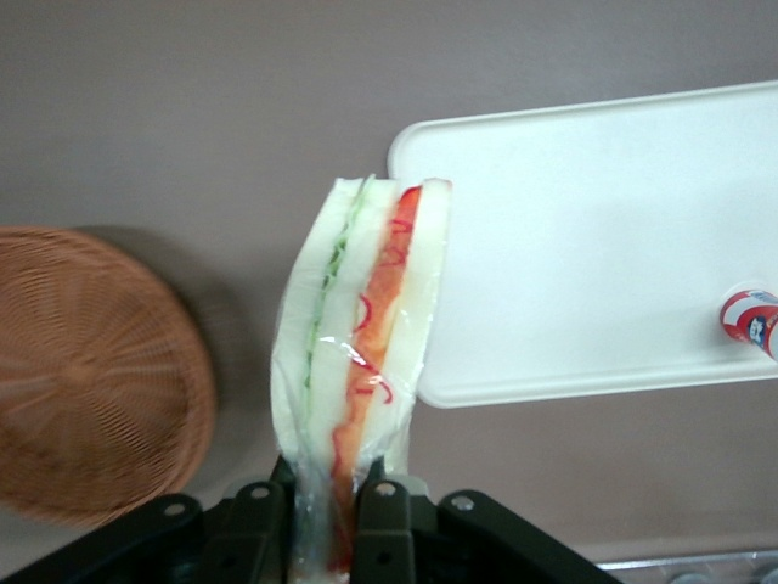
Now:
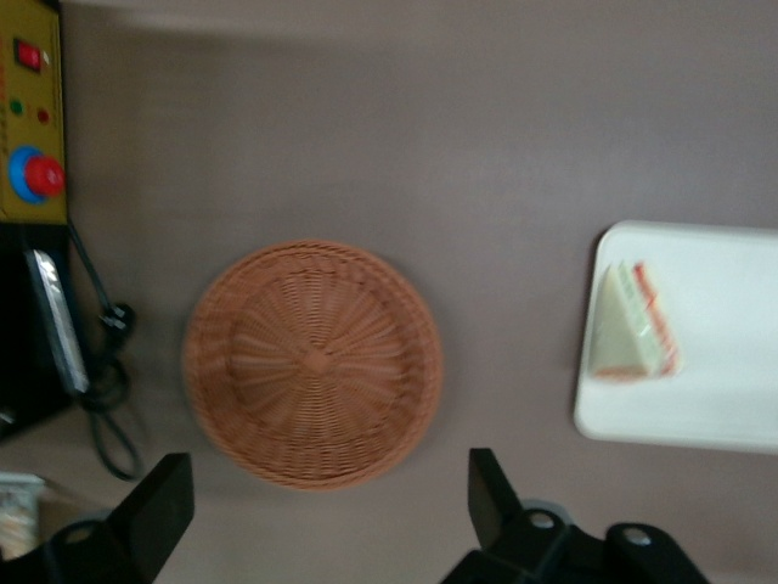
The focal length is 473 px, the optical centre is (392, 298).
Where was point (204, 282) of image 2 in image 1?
out of view
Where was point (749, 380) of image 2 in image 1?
[634, 299]
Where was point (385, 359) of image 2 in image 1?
[159, 355]
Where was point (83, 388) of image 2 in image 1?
out of view
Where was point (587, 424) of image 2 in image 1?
[434, 390]
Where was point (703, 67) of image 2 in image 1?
out of view
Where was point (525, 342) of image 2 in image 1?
hidden
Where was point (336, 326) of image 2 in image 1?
[87, 327]
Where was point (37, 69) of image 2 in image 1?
out of view
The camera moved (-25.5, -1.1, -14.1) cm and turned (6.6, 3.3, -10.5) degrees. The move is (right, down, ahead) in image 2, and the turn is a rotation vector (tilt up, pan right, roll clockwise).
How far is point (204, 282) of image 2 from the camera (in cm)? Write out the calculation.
Match in image 1: out of view, so can't triangulate
Estimated depth ≈ 58.1 cm
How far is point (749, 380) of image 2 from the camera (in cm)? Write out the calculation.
Match in image 1: (634, 299)
Lens distortion: small
Without the rotation = (634, 299) rotated by (-6.6, -3.3, 10.5) degrees = (594, 394)
Parallax in x = 594 − 749 = -155 px
Pixels from centre = 594 − 392 = 202 px
Depth = (focal length × move right − pixels from centre × move ahead) / parallax = (473 × (-25.5) − 202 × (-14.1)) / (-155) = (-12061.5 − (-2848.2)) / (-155) = -9213.3 / (-155) = 59.4 cm
